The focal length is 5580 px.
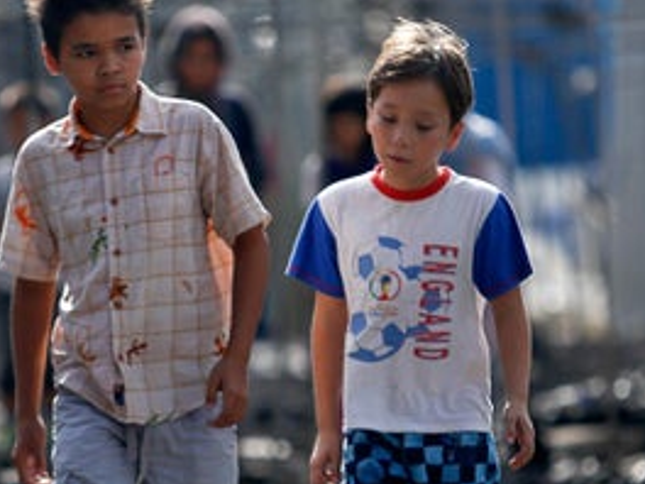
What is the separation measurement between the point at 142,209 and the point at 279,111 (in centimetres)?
1596

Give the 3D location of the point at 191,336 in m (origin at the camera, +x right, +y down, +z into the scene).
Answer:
(-0.25, 0.18, 10.76)

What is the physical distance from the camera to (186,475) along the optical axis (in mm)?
10789

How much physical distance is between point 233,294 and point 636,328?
30.9 meters

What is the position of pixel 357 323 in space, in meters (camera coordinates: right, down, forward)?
(0.07, 0.15, 10.52)

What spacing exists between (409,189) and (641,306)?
31190 mm

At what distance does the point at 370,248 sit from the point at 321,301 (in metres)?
0.21

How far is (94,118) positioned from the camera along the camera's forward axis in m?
10.8

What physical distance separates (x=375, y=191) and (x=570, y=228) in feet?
105

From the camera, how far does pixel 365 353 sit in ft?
34.4

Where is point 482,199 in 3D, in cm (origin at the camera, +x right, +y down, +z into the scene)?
(30, -8, 1059)

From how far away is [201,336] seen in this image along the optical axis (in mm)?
10795

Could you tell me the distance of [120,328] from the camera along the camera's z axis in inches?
421

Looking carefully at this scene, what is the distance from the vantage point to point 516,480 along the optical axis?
23.4 metres

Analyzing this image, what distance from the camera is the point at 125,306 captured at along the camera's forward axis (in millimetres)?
10725

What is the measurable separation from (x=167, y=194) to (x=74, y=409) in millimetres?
457

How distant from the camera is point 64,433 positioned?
10.8m

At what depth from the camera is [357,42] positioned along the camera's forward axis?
1373 inches
